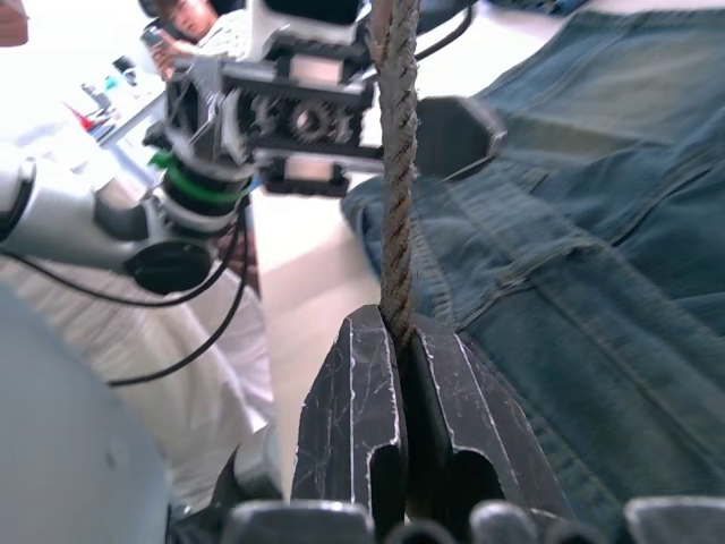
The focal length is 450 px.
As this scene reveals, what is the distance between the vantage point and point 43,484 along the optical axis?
0.210 metres

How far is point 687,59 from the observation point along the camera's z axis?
34.8 centimetres

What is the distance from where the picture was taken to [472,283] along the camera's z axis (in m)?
0.280

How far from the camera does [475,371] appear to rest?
2.73 inches

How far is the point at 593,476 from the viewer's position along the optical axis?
18.7cm

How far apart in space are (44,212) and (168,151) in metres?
0.093

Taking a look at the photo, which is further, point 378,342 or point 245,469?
point 245,469

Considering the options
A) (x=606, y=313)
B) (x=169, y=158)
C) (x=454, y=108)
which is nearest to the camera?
(x=454, y=108)

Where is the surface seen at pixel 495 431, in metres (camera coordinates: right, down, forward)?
(0.018, 0.022, 0.060)

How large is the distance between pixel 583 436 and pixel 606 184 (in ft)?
0.562

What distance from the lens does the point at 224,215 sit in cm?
33.6

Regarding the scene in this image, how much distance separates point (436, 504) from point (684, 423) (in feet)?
0.579

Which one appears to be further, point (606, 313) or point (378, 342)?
point (606, 313)

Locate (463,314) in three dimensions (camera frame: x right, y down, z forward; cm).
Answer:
(6.1, 2.7, 26.6)

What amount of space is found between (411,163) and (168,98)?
248 millimetres

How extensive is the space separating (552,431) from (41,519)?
0.786 ft

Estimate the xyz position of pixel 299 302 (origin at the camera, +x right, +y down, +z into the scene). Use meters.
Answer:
(-0.056, 0.029, 0.399)

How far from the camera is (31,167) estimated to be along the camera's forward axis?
0.967ft

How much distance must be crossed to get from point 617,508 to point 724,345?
9.0 centimetres

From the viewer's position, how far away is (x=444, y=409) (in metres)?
0.062

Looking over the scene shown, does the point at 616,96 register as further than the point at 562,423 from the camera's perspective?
Yes

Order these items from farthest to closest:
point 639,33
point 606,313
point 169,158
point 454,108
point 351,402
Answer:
point 639,33, point 169,158, point 606,313, point 454,108, point 351,402

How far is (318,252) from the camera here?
17.11 inches
